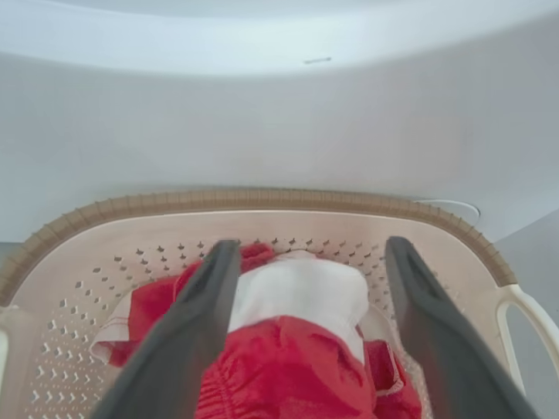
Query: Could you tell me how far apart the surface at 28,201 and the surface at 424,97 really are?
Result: About 25.3 centimetres
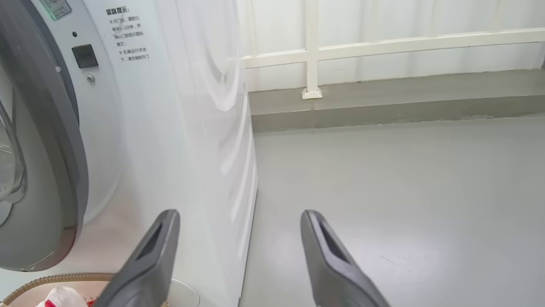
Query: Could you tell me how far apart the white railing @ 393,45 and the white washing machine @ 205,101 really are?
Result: About 102.2 centimetres
